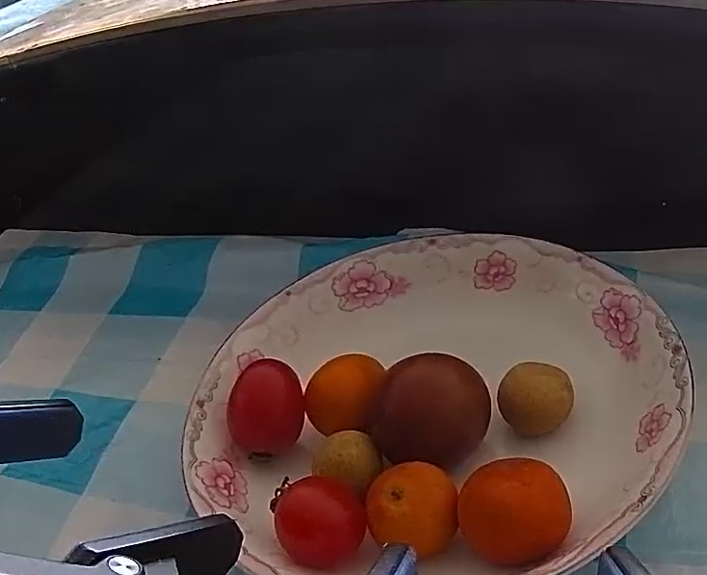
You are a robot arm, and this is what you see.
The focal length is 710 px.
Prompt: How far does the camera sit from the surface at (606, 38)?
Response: 0.262 m

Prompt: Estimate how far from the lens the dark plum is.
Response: 0.219 m

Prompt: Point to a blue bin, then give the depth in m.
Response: No blue bin in view, so I can't say.

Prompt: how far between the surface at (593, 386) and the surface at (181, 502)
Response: 0.163 m

